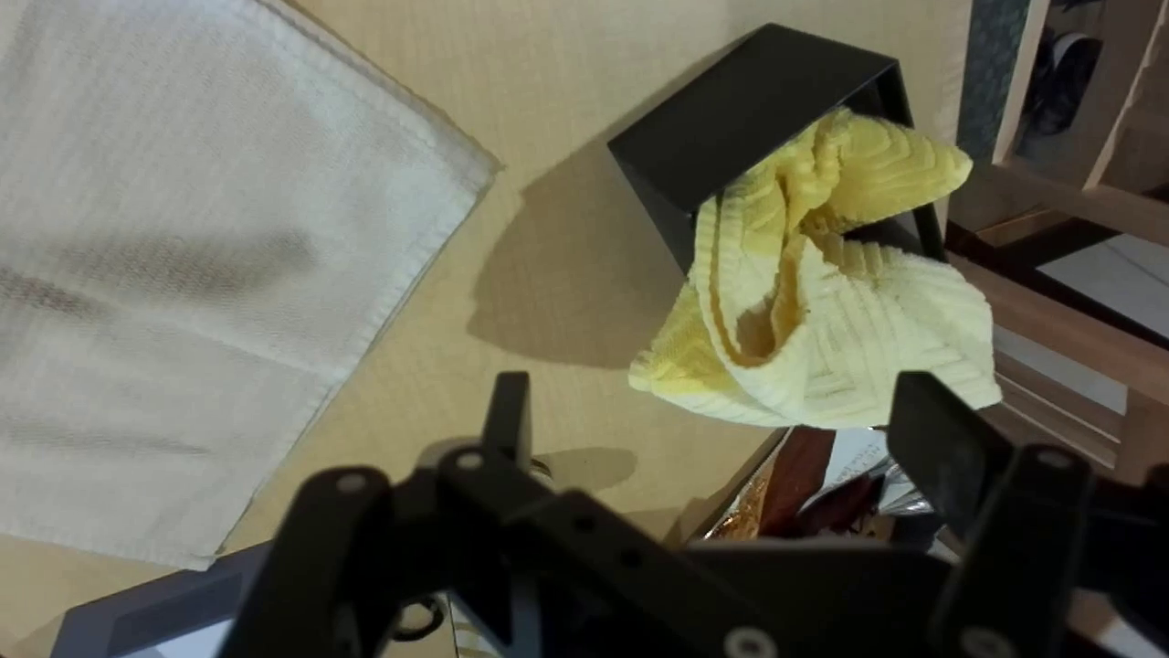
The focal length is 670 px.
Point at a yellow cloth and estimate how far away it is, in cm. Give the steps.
Pixel: (814, 312)
Edge pixels: (785, 144), (819, 426)
Size in pixels = sqrt((819 - 785)**2 + (426 - 144)**2) = 284 px
Physical size ~ 13.5 cm
Distance = focal length * physical size / size in pixels = 670 * 13.5 / 284 = 31.8 cm
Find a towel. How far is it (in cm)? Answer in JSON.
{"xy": [241, 188], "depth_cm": 34.6}
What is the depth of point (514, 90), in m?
0.369
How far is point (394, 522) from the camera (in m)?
0.109
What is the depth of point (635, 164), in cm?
36.8
